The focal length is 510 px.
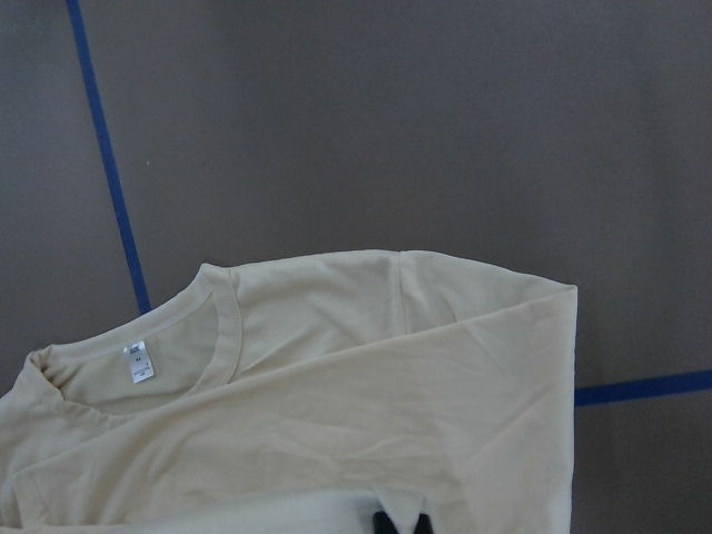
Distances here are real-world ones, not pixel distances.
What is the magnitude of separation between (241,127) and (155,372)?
178 millimetres

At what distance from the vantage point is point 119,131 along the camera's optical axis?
0.360 metres

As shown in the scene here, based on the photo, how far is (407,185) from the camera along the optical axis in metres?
0.300

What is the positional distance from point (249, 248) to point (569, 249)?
7.59 inches

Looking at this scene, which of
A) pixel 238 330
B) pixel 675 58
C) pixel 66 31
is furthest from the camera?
pixel 66 31

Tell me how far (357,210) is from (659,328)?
0.574ft

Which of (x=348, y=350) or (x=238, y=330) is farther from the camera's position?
(x=238, y=330)

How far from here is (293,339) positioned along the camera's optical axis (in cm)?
32.5

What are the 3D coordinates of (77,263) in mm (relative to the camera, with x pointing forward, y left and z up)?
(378, 206, 2)

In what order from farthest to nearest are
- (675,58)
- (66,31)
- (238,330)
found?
(66,31) > (238,330) > (675,58)

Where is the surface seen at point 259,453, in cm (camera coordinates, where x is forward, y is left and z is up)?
(33.6, 6.4, -12.3)

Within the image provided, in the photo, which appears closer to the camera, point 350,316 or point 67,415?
point 350,316

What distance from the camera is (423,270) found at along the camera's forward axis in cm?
29.6

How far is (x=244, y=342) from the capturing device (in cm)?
33.6

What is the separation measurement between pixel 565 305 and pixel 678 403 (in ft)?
0.247

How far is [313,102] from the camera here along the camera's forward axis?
0.316m

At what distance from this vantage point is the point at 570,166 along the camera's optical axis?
0.273 metres

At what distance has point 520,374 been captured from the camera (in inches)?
10.86

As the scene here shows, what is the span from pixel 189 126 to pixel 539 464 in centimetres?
29.9

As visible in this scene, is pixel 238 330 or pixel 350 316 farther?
pixel 238 330

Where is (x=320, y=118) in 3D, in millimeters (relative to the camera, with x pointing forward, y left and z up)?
(315, 22, 90)

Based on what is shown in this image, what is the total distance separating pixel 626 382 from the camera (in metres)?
0.272

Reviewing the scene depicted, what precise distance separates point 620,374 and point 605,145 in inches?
4.76
